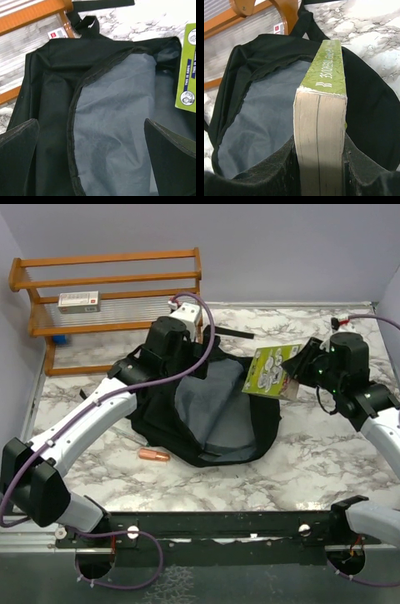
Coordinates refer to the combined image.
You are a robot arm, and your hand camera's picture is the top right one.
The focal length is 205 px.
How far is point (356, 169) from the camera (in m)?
0.080
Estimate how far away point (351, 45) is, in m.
0.411
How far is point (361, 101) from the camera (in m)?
0.332
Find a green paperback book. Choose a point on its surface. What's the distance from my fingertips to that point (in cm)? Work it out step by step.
Where the fingertips would meet: pixel (322, 135), depth ~ 14.9 cm
Green paperback book: pixel (321, 132), depth ~ 9.4 cm
Ahead = object depth - fingertip depth = 9.4 - 14.9 = -5.5 cm
Right of the fingertips ~ 0.2 cm
Down from the fingertips ~ -0.8 cm
Total distance = sqrt(ahead**2 + right**2 + down**2) = sqrt((-5.5)**2 + 0.2**2 + (-0.8)**2) = 5.6 cm
